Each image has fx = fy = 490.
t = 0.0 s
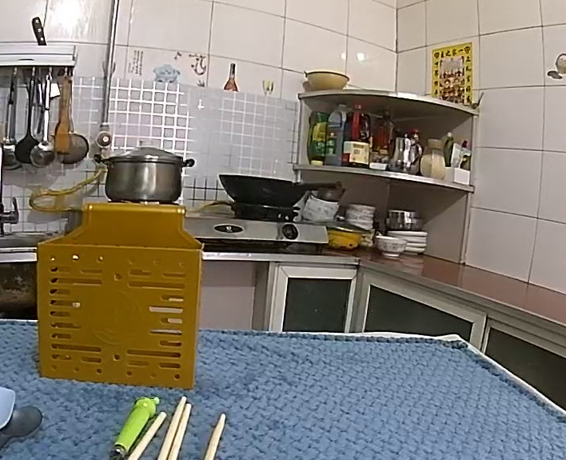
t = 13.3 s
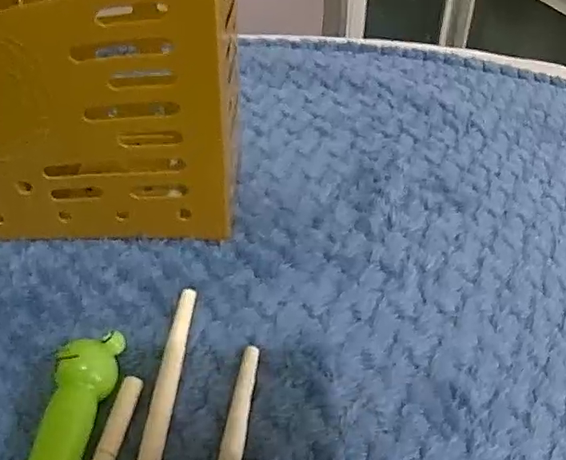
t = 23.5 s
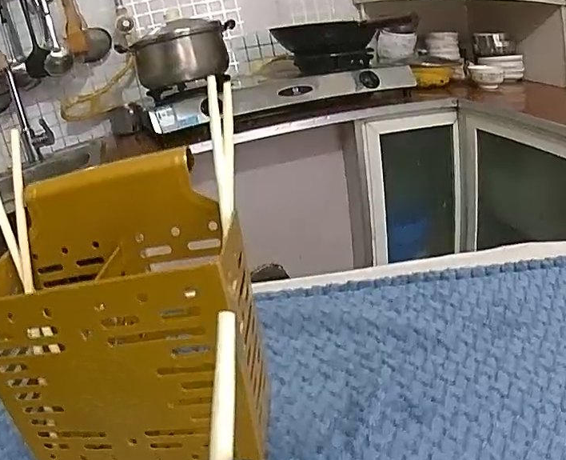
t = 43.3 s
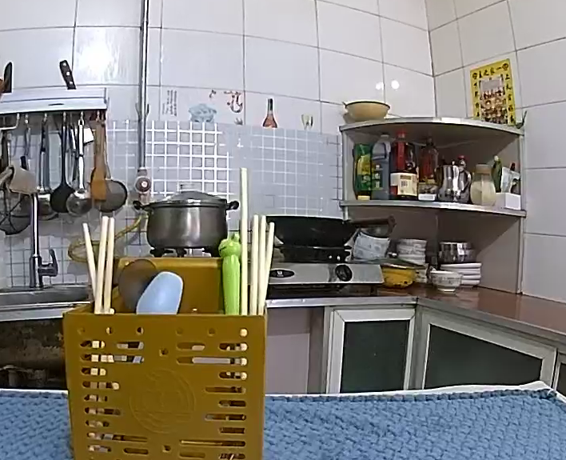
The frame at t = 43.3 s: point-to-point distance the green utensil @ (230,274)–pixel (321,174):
1.6m
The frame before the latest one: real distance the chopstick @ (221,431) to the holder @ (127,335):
0.1m
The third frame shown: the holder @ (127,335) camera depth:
0.2m
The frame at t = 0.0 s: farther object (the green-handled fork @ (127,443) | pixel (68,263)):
pixel (68,263)
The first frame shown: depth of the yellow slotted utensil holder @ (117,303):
0.4m
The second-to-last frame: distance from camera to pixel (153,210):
0.3m
